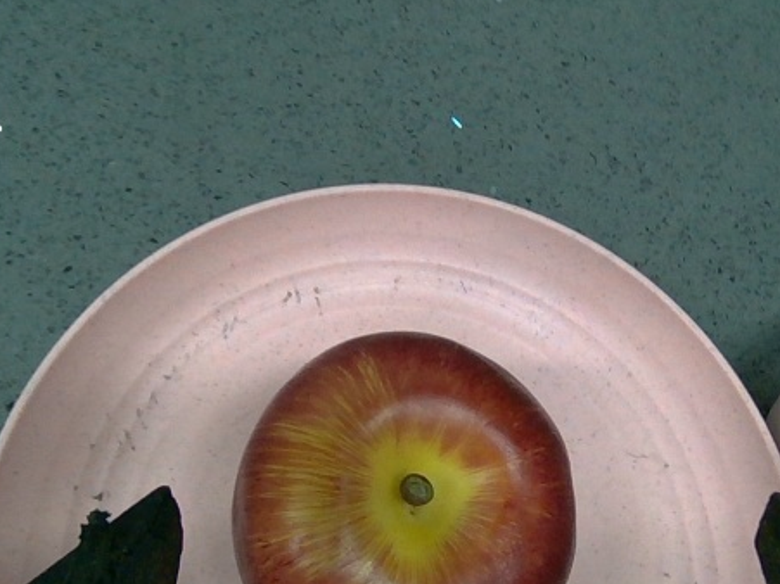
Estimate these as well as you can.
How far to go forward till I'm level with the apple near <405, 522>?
1.1 inches.

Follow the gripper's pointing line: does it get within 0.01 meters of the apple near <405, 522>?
No.

